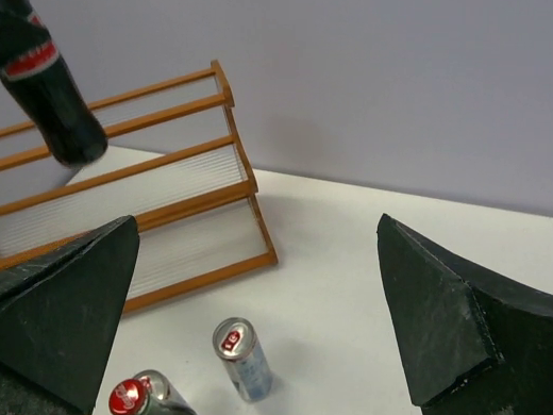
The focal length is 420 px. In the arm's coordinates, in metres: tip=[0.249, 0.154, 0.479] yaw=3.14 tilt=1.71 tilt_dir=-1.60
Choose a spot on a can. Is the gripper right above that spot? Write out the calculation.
Can: at (234, 339)
Spot straight below the gripper: below the picture
Offset right in the picture ≈ -0.097 m
Offset up in the picture ≈ 0.135 m
Picture right, in the arm's axes = (cos(yaw), sin(yaw)) = (cos(3.14), sin(3.14)) = (-1.000, 0.002)
Picture up, in the arm's axes = (-sin(yaw), cos(yaw)) = (-0.002, -1.000)
Move = offset right * picture right + offset up * picture up = -0.097 * (-1.000, 0.002) + 0.135 * (-0.002, -1.000) = (0.097, -0.135) m
Target = tip + move = (0.249, 0.154) + (0.097, -0.135) = (0.346, 0.019) m
Length of the move = sqrt(0.097^2 + (-0.135)^2) = 0.166 m
Lined up (within 0.02 m)? 0.166 >= 0.02, so no
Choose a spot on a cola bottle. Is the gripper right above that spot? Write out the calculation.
Cola bottle: at (38, 81)
Spot straight below the gripper: below the picture
Offset right in the picture ≈ -0.235 m
Offset up in the picture ≈ 0.265 m
Picture right, in the arm's axes = (cos(yaw), sin(yaw)) = (cos(3.14), sin(3.14)) = (-1.000, 0.002)
Picture up, in the arm's axes = (-sin(yaw), cos(yaw)) = (-0.002, -1.000)
Move = offset right * picture right + offset up * picture up = -0.235 * (-1.000, 0.002) + 0.265 * (-0.002, -1.000) = (0.234, -0.265) m
Target = tip + move = (0.249, 0.154) + (0.234, -0.265) = (0.483, -0.111) m
Length of the move = sqrt(0.234^2 + (-0.265)^2) = 0.354 m
Lined up (within 0.02 m)? 0.354 >= 0.02, so no
